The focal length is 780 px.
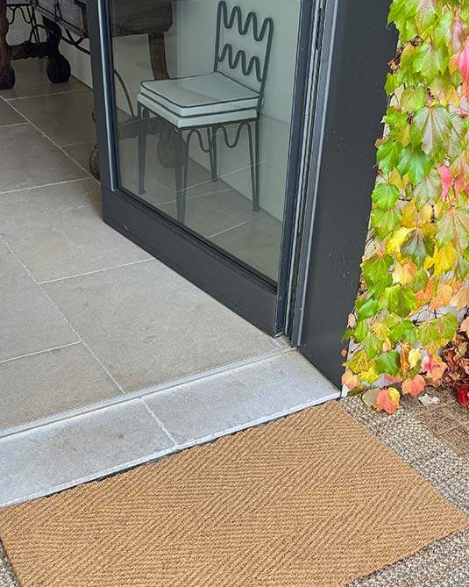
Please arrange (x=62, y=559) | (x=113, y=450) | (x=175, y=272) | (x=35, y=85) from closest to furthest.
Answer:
(x=62, y=559) < (x=113, y=450) < (x=175, y=272) < (x=35, y=85)

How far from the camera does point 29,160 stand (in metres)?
3.59

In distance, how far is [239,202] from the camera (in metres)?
2.42

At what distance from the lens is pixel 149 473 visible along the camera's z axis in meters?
1.87

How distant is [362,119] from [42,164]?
6.72ft

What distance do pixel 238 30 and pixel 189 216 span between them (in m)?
0.63

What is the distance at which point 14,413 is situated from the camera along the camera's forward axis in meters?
2.04

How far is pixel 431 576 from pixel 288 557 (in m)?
0.31

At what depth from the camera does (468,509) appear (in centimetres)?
182

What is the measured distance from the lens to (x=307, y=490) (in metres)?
1.85

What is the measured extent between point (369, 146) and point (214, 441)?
827 millimetres

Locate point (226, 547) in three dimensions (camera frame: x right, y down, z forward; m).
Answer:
(-0.02, 0.56, 1.69)

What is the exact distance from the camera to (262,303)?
237 centimetres

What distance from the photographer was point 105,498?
1793 mm

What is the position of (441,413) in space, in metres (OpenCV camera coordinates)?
(0.57, 0.33, 2.13)

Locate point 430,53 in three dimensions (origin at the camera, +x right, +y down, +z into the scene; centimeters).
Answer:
(40, -49, 164)

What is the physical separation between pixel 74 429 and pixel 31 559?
0.42m

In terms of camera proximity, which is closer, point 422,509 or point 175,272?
point 422,509

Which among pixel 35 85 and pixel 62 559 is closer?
pixel 62 559

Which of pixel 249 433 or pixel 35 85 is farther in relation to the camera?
pixel 35 85

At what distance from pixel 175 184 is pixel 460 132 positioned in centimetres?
113

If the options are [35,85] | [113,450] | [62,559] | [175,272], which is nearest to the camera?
[62,559]

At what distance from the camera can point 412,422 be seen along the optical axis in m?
2.09
